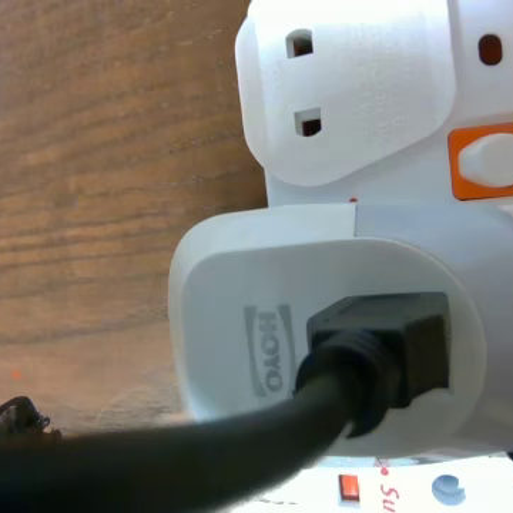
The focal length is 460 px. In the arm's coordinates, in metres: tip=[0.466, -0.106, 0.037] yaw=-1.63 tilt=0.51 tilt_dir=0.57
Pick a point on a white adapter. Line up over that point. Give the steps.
White adapter: pixel (271, 262)
Spot straight below the gripper: (305, 367)
Gap right in the image ≈ 0.007 m, ignoring height (the point only appears left of the landing spot because of the viewpoint)
Gap up in the image ≈ 0.033 m
Image right, in the arm's axes = (cos(yaw), sin(yaw)) = (cos(-1.63), sin(-1.63)) = (-0.059, -0.998)
Image up, in the arm's axes = (-sin(yaw), cos(yaw)) = (0.998, -0.059)
Move = gap right · image right + gap up · image up = 0.007 · (-0.059, -0.998) + 0.033 · (0.998, -0.059) = (0.033, -0.009) m
Target = tip + move = (0.466, -0.106) + (0.033, -0.009) = (0.499, -0.115) m
Length of the move = √(0.033² + (-0.009)²) = 0.034 m
Already lined up (within 0.02 m)? 0.034 ≥ 0.02, so no
